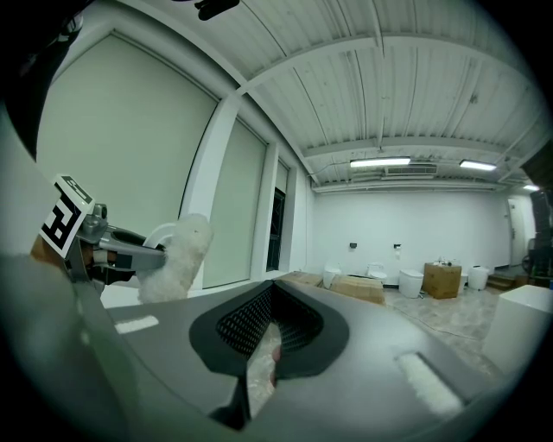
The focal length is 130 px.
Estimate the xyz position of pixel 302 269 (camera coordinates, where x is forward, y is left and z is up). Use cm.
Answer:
(269.8, -63.9, -113.0)

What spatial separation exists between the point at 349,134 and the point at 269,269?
2.685 meters

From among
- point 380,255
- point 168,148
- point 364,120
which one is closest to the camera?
point 168,148

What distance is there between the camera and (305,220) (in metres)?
2.804

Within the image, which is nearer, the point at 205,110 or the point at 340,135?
the point at 205,110

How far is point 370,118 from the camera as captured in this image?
1368mm

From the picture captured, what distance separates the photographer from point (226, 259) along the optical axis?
1.352 meters

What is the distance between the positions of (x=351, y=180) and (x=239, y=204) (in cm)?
271.6

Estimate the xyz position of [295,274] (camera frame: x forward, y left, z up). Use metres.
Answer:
(1.710, -0.311, -0.790)

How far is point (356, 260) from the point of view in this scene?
8.906ft

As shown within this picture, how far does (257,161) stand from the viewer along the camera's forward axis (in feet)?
5.824

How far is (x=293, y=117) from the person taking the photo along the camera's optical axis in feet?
5.495

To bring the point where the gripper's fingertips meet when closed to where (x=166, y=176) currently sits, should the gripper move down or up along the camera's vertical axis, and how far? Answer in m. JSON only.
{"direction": "up", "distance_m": 0.388}

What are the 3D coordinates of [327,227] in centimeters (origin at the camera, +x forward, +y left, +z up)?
(321.1, -139.9, -24.5)

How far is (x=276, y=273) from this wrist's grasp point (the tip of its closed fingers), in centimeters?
217.4

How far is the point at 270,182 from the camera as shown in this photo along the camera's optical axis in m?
1.766

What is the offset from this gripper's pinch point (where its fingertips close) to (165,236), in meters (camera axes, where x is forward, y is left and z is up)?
(0.061, 0.159, 0.024)

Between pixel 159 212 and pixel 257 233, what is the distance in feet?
3.710

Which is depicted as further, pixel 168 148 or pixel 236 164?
pixel 236 164

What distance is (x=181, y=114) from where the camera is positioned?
87.2 centimetres

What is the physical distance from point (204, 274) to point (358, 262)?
3.125 m

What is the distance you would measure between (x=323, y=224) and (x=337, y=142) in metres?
1.974

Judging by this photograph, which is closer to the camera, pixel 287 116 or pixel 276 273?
pixel 287 116

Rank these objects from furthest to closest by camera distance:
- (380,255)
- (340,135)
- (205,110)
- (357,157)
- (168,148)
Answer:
(380,255)
(357,157)
(340,135)
(205,110)
(168,148)

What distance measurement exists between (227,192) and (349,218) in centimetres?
289.1

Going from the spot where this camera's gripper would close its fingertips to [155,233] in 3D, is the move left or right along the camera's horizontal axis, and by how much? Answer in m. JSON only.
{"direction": "left", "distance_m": 0.176}

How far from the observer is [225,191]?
53.03 inches
